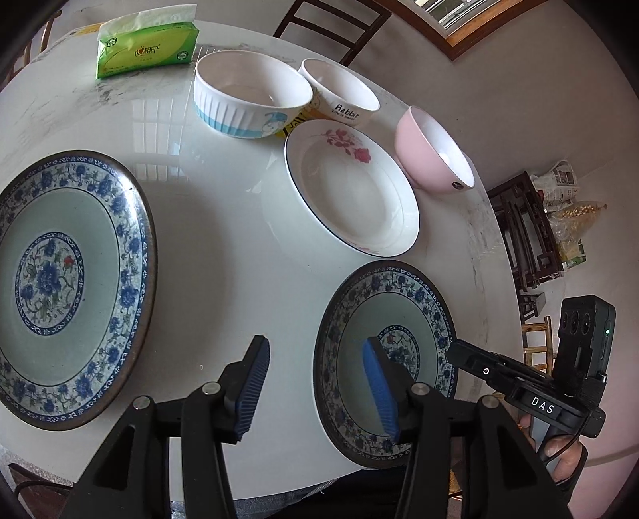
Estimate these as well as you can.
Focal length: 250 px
(1) Which is farther out, point (153, 111) or point (384, 195)?
Solution: point (384, 195)
(2) I want to know how far point (427, 112) is from the camera. [inches]
Solution: 42.7 inches
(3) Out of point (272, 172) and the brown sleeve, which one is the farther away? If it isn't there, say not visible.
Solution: not visible
